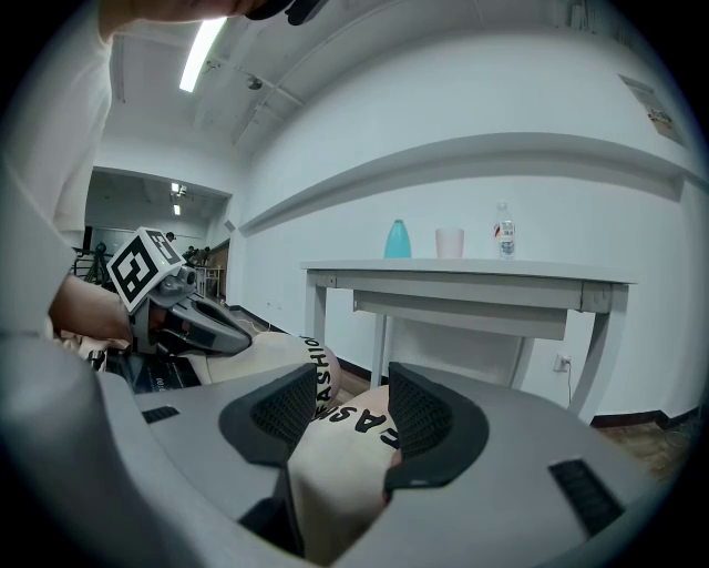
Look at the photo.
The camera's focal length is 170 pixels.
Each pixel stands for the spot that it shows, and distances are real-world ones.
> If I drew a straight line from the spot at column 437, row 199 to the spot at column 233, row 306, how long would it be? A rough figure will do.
Approximately 345 centimetres
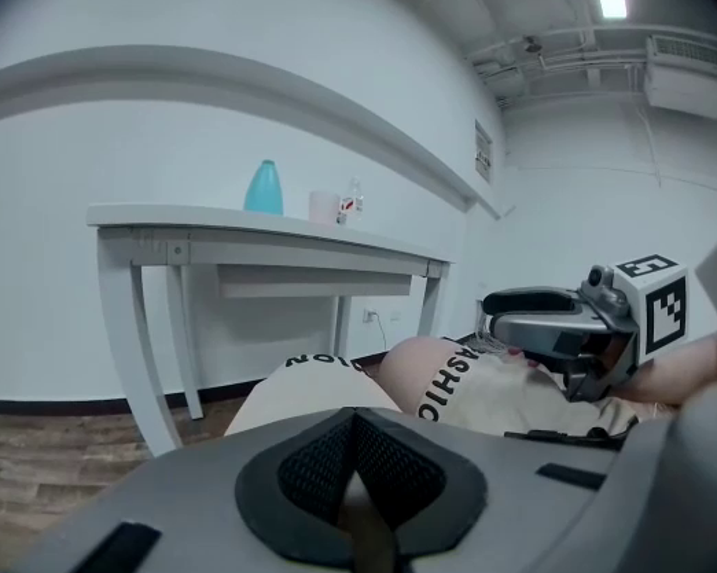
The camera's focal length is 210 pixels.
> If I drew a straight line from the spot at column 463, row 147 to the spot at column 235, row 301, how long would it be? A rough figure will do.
Approximately 189 centimetres
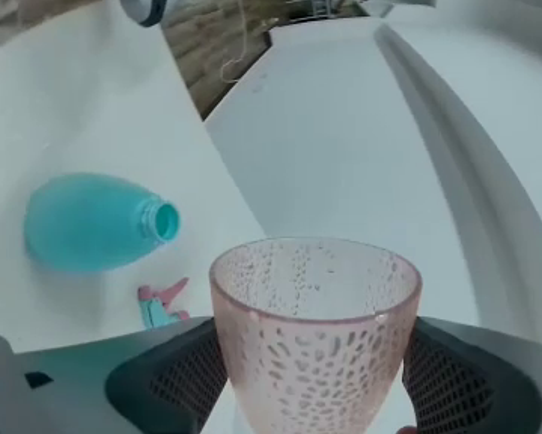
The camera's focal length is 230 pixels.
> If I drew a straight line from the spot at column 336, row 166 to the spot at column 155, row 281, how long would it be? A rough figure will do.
Approximately 75 centimetres
